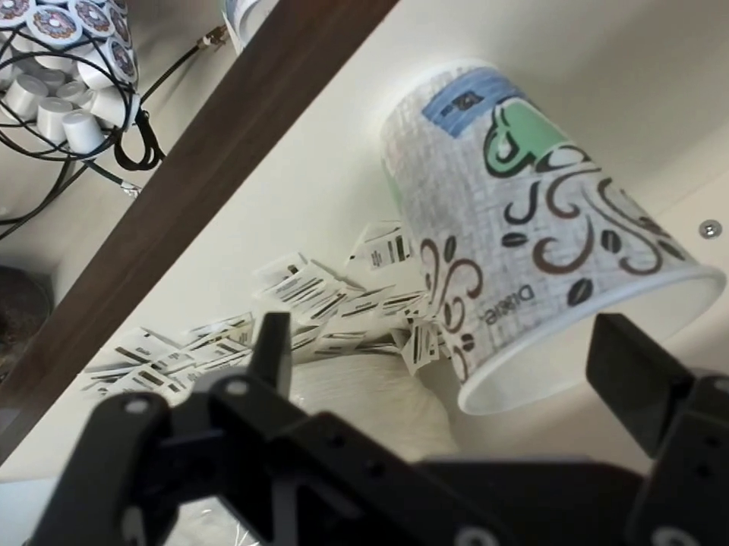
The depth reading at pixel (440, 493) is 0.077m.
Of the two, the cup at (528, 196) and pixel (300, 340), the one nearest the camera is the cup at (528, 196).
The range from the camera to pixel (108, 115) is 0.644m.
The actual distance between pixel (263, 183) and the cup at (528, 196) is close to 0.112m.
